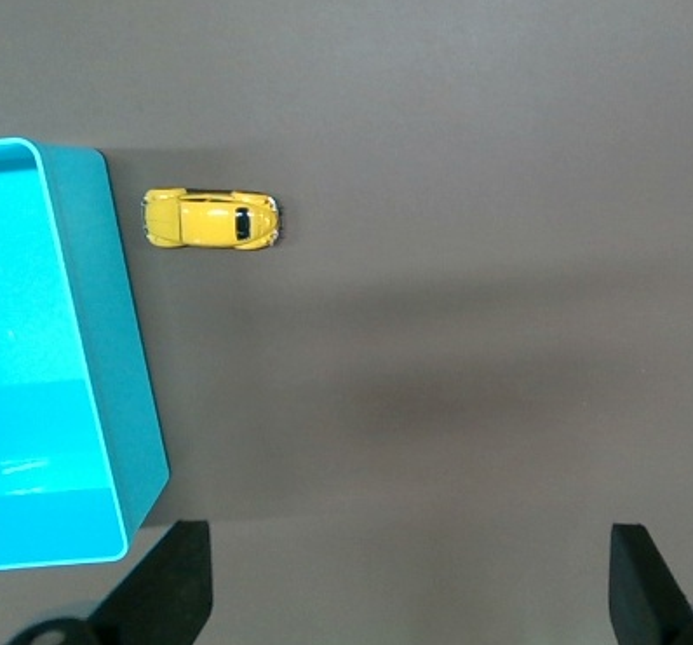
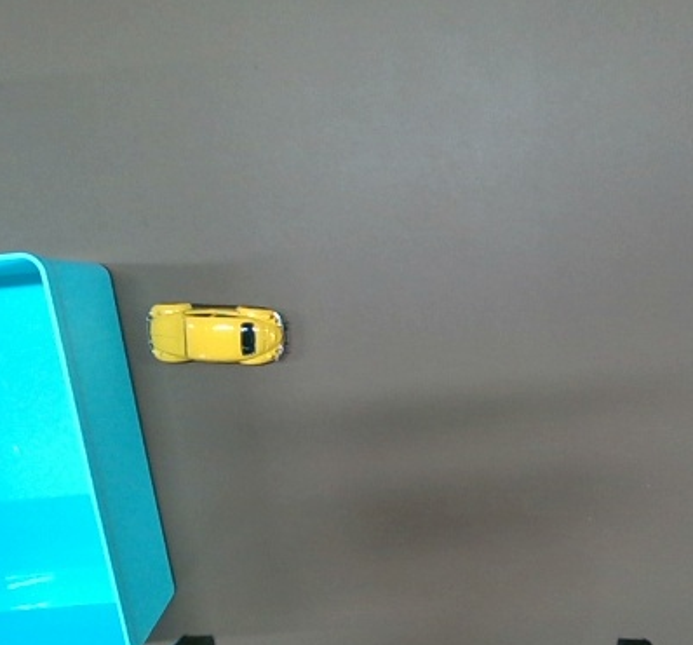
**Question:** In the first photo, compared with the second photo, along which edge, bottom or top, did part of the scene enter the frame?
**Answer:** bottom

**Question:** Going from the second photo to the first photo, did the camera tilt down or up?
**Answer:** down

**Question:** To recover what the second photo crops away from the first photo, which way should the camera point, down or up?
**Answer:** down

